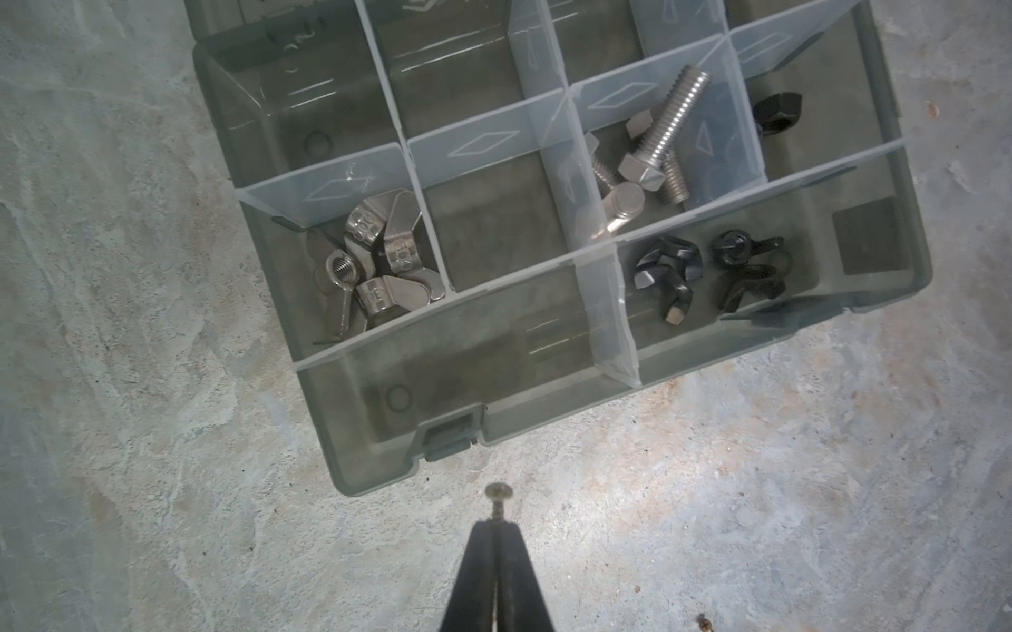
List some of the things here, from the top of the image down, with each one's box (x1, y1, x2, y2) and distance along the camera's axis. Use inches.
clear plastic organizer box: [187, 0, 931, 495], 8.4 in
silver hex bolt: [618, 65, 711, 191], 7.0 in
black hex nut: [753, 92, 802, 137], 7.5 in
silver hex bolt: [626, 103, 664, 141], 7.4 in
silver hex bolt: [584, 132, 622, 196], 7.5 in
silver hex bolt: [602, 182, 645, 234], 6.2 in

